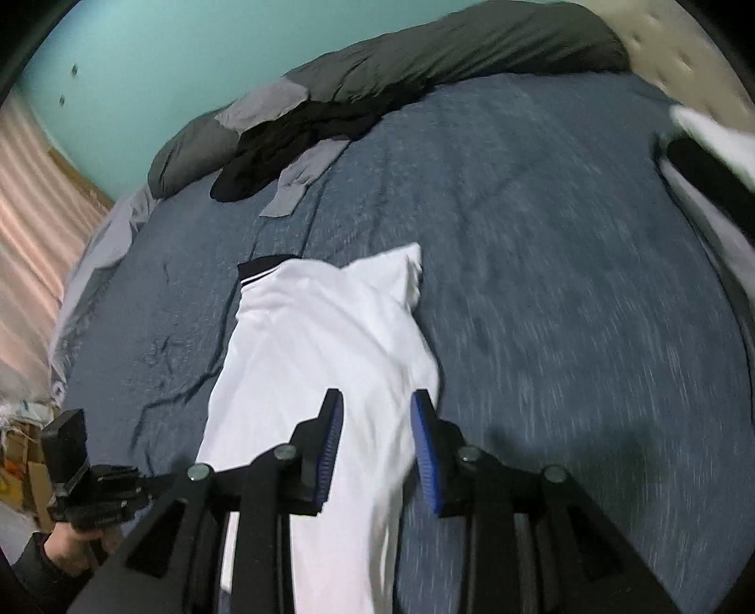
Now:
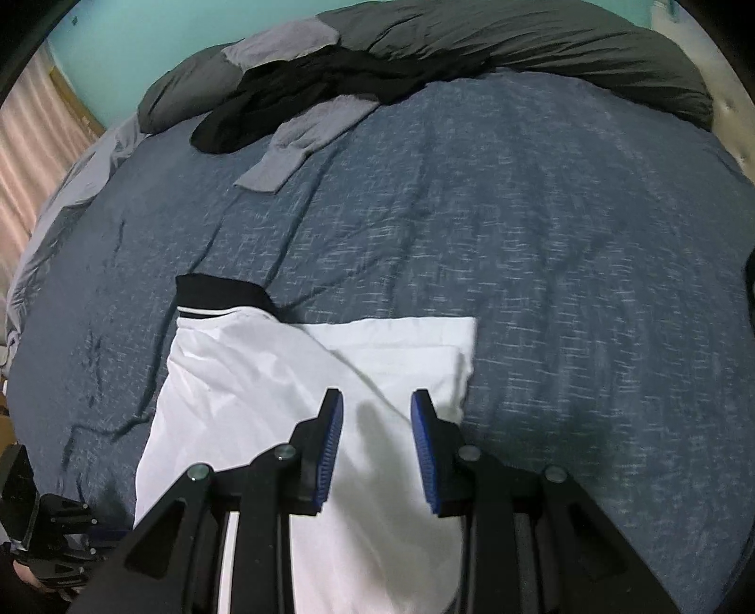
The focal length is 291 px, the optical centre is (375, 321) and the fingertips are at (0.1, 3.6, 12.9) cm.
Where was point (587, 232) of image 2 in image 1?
[493, 182]
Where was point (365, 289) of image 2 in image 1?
[356, 248]
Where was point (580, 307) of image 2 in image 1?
[489, 223]
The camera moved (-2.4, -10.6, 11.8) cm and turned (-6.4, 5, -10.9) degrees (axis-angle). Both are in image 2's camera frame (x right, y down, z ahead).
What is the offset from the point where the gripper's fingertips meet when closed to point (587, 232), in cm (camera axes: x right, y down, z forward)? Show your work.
Same point in image 1: (493, 182)
Lens distortion: too large to triangulate
Depth ≈ 18.9 cm
Right of the camera ≈ 17.9 cm
Down from the camera ≈ -7.5 cm
From the fingertips = (right, down, depth) − fingertips = (17.9, -7.5, 18.9) − (0.1, 3.6, 12.9) = (17.8, -11.1, 6.0) cm
Is that point where the fingertips would close? no
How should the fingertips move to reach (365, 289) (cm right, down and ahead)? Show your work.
Same point in image 1: (356, 248)
Lens distortion: small
With the camera's turn undone = (356, 248) rotated by (6.4, -5, 10.9) degrees = (347, 207)
Disparity in y = 207 − 289 = -82 px
Pixels from centre = 207 − 321 = -114 px
Depth = (focal length × move down − pixels from centre × move ahead) / disparity = (291 × (-10.6) − (-114) × 11.8) / (-82) = (-3084.6 − (-1345.2)) / (-82) = -1739.4 / (-82) = 21.2 cm
Right of the camera = (x − centre x) × depth / focal length = (365 − 375) × 21.2 / 291 = -0.7 cm
Down from the camera = (y − centre y) × depth / focal length = (289 − 321) × 21.2 / 291 = -2.3 cm
From the fingertips = (right, down, depth) − fingertips = (-0.7, -2.3, 21.2) − (0.1, 3.6, 12.9) = (-0.8, -5.9, 8.3) cm
Is that point where the fingertips would close? no
